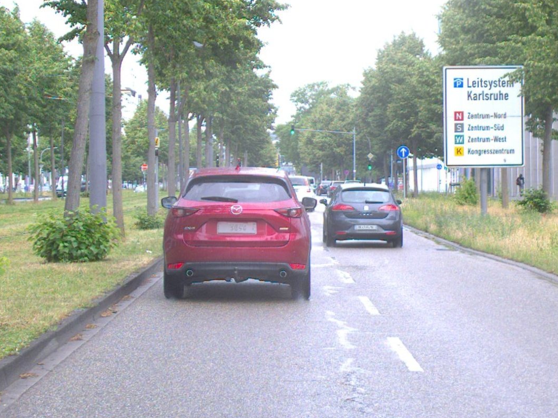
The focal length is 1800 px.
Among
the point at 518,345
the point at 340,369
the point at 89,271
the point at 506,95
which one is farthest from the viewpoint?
the point at 506,95

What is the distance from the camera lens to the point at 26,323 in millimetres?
16135

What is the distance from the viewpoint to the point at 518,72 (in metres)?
53.6

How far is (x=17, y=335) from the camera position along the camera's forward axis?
1480cm

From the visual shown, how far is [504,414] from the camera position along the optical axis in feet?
38.4

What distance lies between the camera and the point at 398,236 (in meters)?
40.2

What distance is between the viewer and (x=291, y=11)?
191ft

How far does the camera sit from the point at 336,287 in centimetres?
2454

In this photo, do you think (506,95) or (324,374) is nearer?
(324,374)

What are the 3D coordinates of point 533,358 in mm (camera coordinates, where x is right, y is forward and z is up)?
(2176, 15423, -1273)

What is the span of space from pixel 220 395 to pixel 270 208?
8.67 m

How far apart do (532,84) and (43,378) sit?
136 feet

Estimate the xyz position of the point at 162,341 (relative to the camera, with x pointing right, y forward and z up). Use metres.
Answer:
(-1.07, 16.56, -1.21)

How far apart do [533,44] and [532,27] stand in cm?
174

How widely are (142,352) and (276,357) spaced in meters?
1.20

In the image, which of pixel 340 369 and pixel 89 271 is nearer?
pixel 340 369

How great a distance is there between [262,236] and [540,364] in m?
6.82

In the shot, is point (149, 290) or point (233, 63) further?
point (233, 63)

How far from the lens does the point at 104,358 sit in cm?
1488

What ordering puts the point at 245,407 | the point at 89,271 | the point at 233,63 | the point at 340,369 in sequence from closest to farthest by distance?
1. the point at 245,407
2. the point at 340,369
3. the point at 89,271
4. the point at 233,63

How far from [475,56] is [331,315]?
4805 cm

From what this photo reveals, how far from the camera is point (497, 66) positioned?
53548mm

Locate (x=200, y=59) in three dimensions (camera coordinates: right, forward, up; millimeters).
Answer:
(-2476, 57090, 4702)
